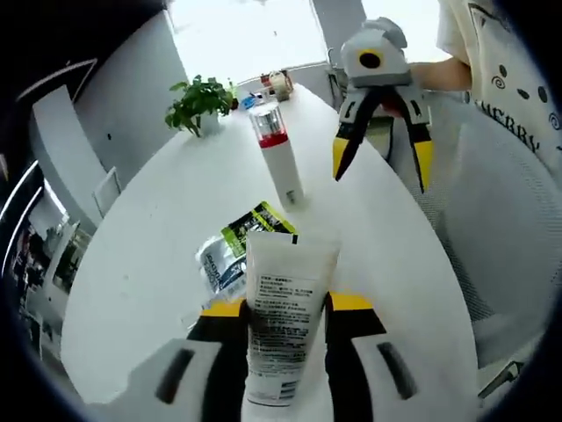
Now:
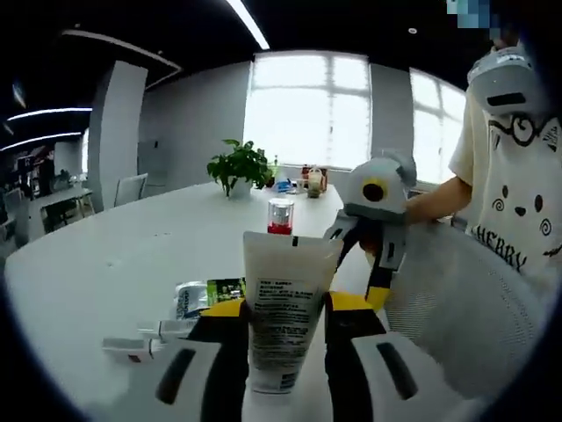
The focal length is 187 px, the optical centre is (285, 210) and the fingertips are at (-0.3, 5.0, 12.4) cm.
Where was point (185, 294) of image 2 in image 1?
[208, 258]
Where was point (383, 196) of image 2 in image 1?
[380, 61]
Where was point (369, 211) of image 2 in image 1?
[374, 79]
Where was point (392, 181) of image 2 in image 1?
[384, 46]
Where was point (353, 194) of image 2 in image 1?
[352, 68]
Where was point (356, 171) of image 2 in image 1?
[346, 47]
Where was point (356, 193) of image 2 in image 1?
[355, 66]
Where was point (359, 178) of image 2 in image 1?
[352, 50]
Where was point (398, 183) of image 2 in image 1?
[389, 46]
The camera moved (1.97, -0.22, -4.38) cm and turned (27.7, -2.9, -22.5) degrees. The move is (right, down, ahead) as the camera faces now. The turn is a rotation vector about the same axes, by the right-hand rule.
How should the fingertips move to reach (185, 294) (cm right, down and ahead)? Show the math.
Same point in image 1: (208, 258)
Lens distortion: too large to triangulate
Estimated depth ~ 27.1 cm
Right of the camera ~ -17.6 cm
Down from the camera ~ 14.6 cm
Offset = (right, down, depth) - fingertips = (-17.6, 14.6, 27.1) - (-0.3, 5.0, 12.4) = (-17.3, 9.6, 14.7) cm
Between the fingers? no
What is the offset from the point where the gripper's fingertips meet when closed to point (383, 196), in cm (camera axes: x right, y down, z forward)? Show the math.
Same point in image 1: (380, 61)
Lens distortion: too large to triangulate
Estimated depth ~ 17.6 cm
Right of the camera ~ 10.2 cm
Down from the camera ~ -1.5 cm
Offset = (right, down, depth) - fingertips = (10.2, -1.5, 17.6) - (-0.3, 5.0, 12.4) = (10.5, -6.5, 5.2) cm
Between the fingers? no
